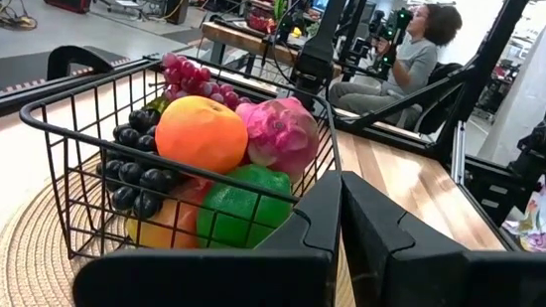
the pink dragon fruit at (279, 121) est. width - 7 cm
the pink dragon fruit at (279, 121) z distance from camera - 30 cm
